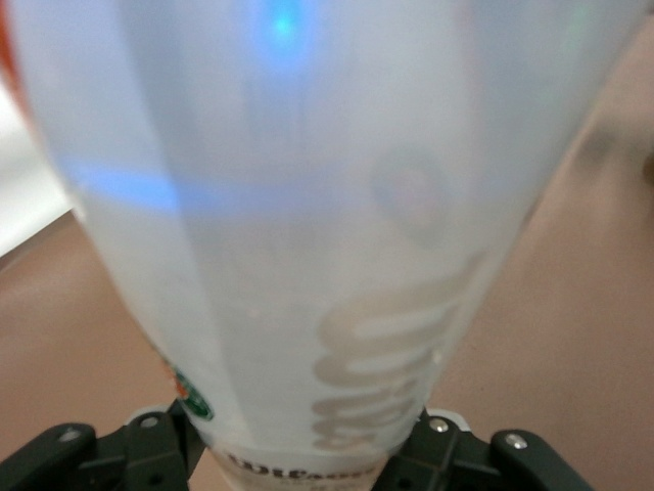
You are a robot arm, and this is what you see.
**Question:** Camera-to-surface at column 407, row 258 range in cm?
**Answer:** About 10.7 centimeters.

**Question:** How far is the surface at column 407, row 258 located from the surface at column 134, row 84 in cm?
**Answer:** About 7.8 centimeters.

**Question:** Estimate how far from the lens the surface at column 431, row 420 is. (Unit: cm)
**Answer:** About 11.8 centimeters.

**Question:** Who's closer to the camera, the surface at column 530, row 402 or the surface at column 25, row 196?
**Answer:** The surface at column 530, row 402.

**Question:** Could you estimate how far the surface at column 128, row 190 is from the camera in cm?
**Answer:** About 9.9 centimeters.

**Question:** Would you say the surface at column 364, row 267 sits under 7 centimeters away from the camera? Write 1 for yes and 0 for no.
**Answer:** 0

